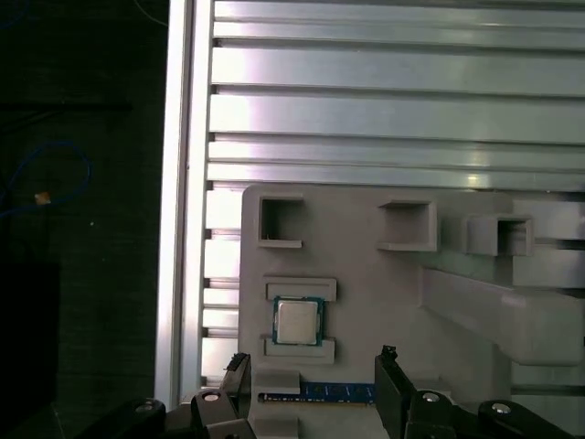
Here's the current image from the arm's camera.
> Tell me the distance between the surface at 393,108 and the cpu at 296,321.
around 19 cm
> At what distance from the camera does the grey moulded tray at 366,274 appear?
around 29 cm
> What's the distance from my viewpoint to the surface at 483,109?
around 30 cm
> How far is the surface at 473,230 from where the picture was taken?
around 27 cm
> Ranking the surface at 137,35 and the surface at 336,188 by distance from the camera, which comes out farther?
the surface at 137,35
